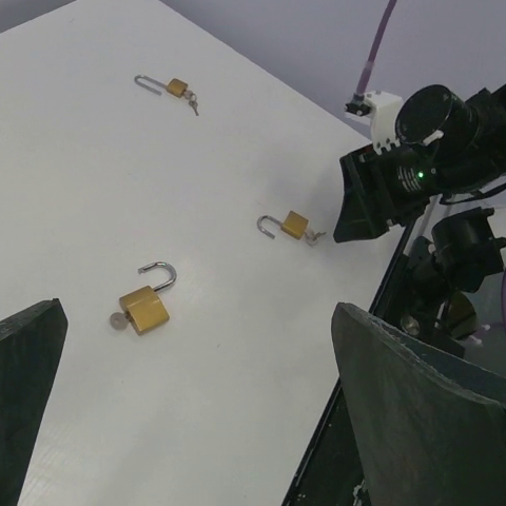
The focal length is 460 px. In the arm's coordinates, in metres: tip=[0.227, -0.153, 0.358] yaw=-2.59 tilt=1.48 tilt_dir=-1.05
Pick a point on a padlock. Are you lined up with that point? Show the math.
Padlock: pixel (143, 310)
Where the gripper would land if lowered vertically: (103, 473)
Offset right in the image ≈ 0.020 m
Offset up in the image ≈ 0.168 m
Image right, in the arm's axes = (cos(yaw), sin(yaw)) = (cos(-2.59), sin(-2.59)) = (-0.852, -0.524)
Image up, in the arm's axes = (-sin(yaw), cos(yaw)) = (0.524, -0.852)
Move = offset right × image right + offset up × image up = 0.020 × (-0.852, -0.524) + 0.168 × (0.524, -0.852) = (0.071, -0.154) m
New position = tip + move = (0.227, -0.153) + (0.071, -0.154) = (0.298, -0.307) m
Length of the move = √(0.071² + (-0.154)²) = 0.170 m
Lined up (within 0.02 m)? 0.170 ≥ 0.02, so no
